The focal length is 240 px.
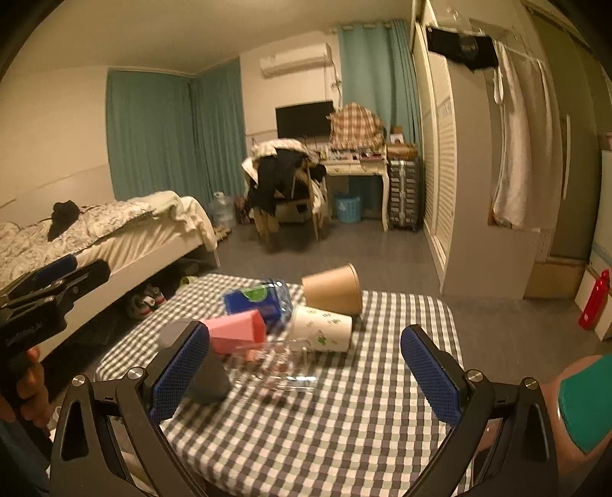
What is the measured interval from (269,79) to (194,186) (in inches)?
76.46

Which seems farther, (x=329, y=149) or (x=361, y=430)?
(x=329, y=149)

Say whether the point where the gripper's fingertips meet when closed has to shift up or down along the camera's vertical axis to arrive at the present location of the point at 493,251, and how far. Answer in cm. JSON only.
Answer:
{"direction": "up", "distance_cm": 6.7}

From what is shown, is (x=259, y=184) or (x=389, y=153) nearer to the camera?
(x=259, y=184)

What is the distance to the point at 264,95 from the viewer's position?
2.51 metres

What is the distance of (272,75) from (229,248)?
90.17 inches

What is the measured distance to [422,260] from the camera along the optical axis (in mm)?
1630

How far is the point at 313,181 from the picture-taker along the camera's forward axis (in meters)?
1.92

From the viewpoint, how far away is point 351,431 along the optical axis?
202 millimetres

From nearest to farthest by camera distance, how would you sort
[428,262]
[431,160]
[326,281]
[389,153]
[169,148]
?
1. [326,281]
2. [428,262]
3. [431,160]
4. [389,153]
5. [169,148]

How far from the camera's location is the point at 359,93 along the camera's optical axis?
2.12m

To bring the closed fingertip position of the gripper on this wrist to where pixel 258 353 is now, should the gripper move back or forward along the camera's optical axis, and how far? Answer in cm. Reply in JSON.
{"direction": "forward", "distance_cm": 12.3}

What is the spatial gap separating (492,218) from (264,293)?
1176 mm

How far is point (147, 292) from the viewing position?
1.25m

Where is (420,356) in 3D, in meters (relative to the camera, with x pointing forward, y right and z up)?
(0.085, 0.048, -0.042)

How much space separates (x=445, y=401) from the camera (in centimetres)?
6.1

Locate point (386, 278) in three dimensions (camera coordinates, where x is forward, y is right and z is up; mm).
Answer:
(1470, 524, -137)

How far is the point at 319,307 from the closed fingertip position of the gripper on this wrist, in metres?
0.23

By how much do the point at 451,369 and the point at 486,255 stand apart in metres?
1.30

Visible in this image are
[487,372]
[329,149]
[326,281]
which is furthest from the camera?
[329,149]

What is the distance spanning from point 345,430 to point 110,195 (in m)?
3.01

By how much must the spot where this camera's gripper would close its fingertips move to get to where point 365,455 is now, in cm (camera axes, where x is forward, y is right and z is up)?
(4.2, 5.9, -16.5)

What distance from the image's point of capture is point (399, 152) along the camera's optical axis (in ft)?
6.44

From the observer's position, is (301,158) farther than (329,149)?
No

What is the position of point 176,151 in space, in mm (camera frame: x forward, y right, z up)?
(2805, -1887, 1540)

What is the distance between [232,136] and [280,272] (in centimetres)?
241.4

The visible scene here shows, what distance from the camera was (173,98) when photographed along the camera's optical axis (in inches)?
98.19
